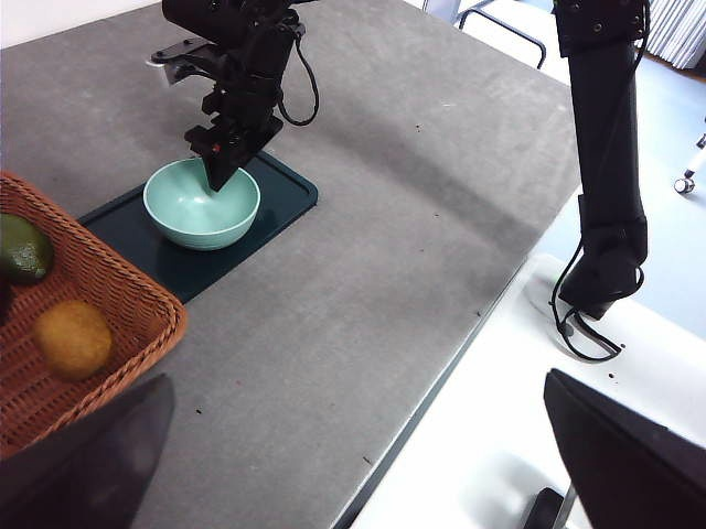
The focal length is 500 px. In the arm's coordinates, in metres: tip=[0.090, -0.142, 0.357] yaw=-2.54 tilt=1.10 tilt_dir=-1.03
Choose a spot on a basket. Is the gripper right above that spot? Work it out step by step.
Basket: at (100, 299)
Going straight down, the gripper lands: below the picture
Error right in the picture ≈ -0.217 m
Error up in the picture ≈ 0.244 m
Picture right, in the arm's axes = (cos(yaw), sin(yaw)) = (cos(-2.54), sin(-2.54)) = (-0.824, -0.566)
Picture up, in the arm's axes = (-sin(yaw), cos(yaw)) = (0.566, -0.824)
Move = error right · picture right + error up · picture up = -0.217 · (-0.824, -0.566) + 0.244 · (0.566, -0.824) = (0.317, -0.078) m
Goal = tip + move = (0.090, -0.142) + (0.317, -0.078) = (0.407, -0.220) m
Distance to move = √(0.317² + (-0.078)²) = 0.326 m
Lined up (within 0.02 m)? 0.326 ≥ 0.02, so no
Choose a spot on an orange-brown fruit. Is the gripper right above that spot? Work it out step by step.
Orange-brown fruit: at (73, 341)
Going straight down, the gripper lands: below the picture
Error right in the picture ≈ -0.209 m
Error up in the picture ≈ 0.175 m
Picture right, in the arm's axes = (cos(yaw), sin(yaw)) = (cos(-2.54), sin(-2.54)) = (-0.824, -0.566)
Picture up, in the arm's axes = (-sin(yaw), cos(yaw)) = (0.566, -0.824)
Move = error right · picture right + error up · picture up = -0.209 · (-0.824, -0.566) + 0.175 · (0.566, -0.824) = (0.271, -0.026) m
Goal = tip + move = (0.090, -0.142) + (0.271, -0.026) = (0.361, -0.168) m
Distance to move = √(0.271² + (-0.026)²) = 0.272 m
Lined up (within 0.02 m)? 0.272 ≥ 0.02, so no
